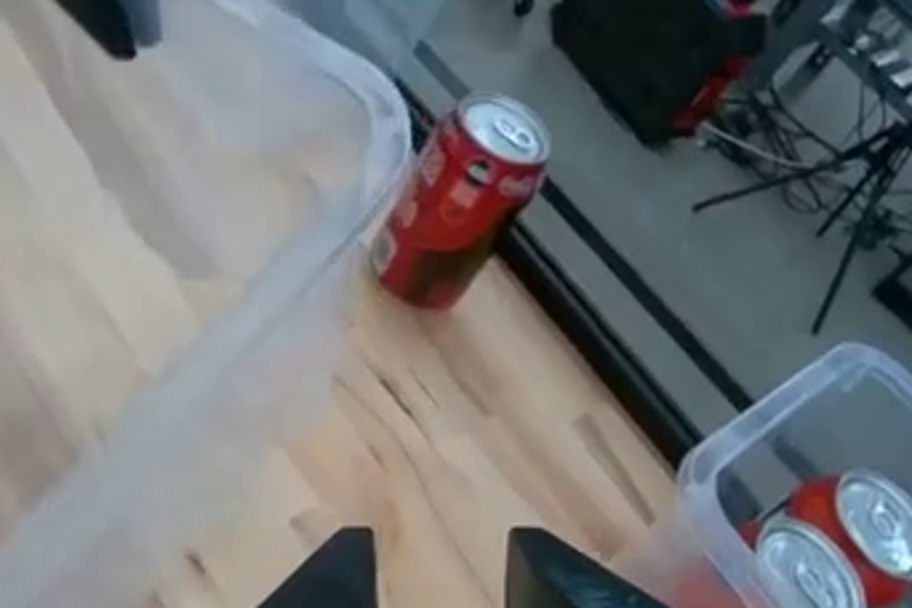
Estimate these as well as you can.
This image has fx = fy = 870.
Is my end effector aligned on the can near (478, 174) inside 3 cm? Write 1 for yes and 0 for no.

0

